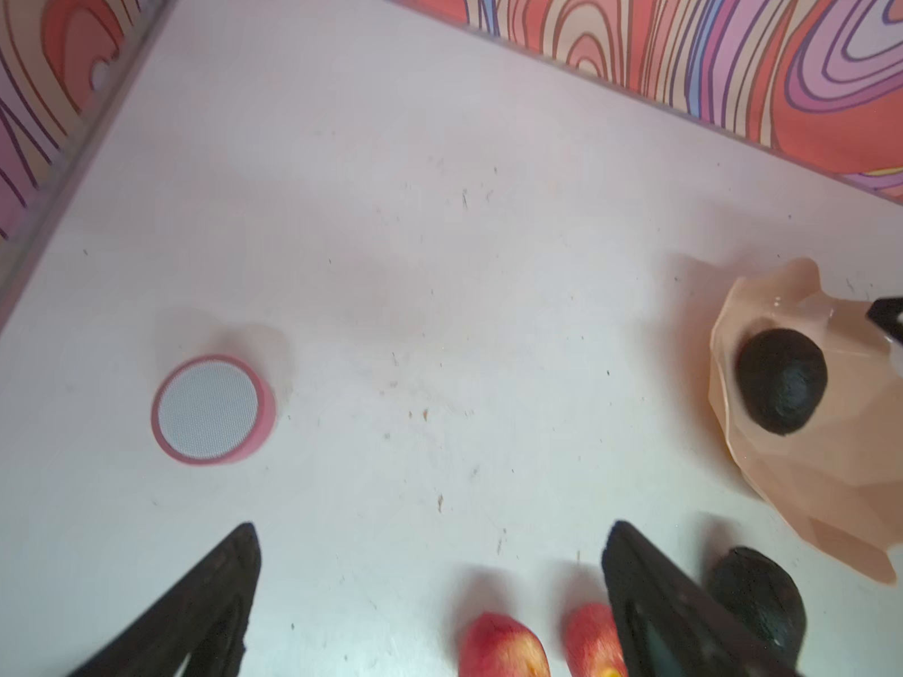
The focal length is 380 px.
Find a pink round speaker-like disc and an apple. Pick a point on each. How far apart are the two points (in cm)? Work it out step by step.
Pink round speaker-like disc: pixel (213, 407), depth ≈ 22.6 cm
Apple: pixel (499, 647), depth ≈ 23.7 cm
Difference across the image ≈ 22.3 cm
Depth difference = 23.7 - 22.6 = 1.1 cm
Distance = sqrt(difference across the image^2 + depth difference^2) = sqrt(22.3^2 + 1.1^2) = 22.3 cm
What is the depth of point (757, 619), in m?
0.277
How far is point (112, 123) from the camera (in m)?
0.316
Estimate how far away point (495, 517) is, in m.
0.302
